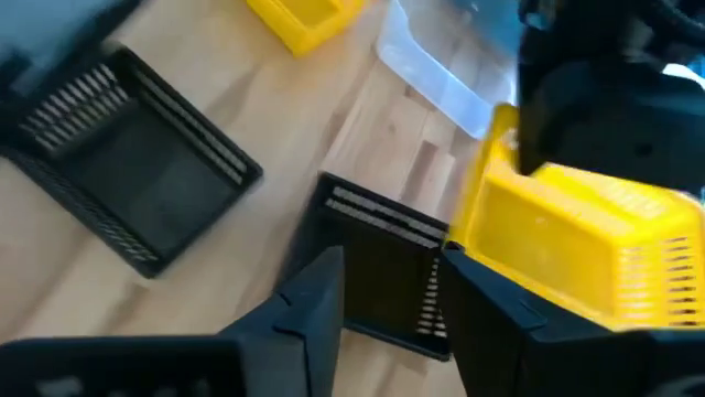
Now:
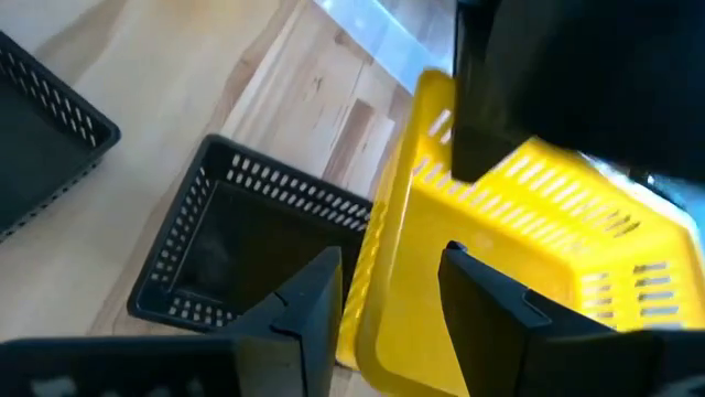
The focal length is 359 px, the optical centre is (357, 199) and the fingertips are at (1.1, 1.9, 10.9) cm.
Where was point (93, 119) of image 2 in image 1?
[246, 163]
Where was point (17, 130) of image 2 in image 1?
[187, 171]
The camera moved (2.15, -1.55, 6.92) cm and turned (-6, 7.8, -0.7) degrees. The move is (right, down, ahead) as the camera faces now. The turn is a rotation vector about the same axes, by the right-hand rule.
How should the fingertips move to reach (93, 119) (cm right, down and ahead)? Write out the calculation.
Match in image 1: (246, 163)
Lens distortion: small
With the camera's turn undone = (246, 163) rotated by (6, -7.8, 0.7) degrees = (188, 120)
Shift in x = 188 - 93 = 95 px
Pixels from centre = 188 - 357 = -169 px
Depth = (focal length * move right - pixels from centre * move ahead) / shift = (359 * 2.15 - (-169) * 6.92) / 95 = (771.85 - (-1169.48)) / 95 = 1941.33 / 95 = 20.4 cm
Right of the camera: about -15.3 cm
Down from the camera: about -4.6 cm
From the fingertips = (right, down, depth) - fingertips = (-15.3, -4.6, 20.4) - (1.1, 1.9, 10.9) = (-16.4, -6.5, 9.5) cm
Between the fingers? no
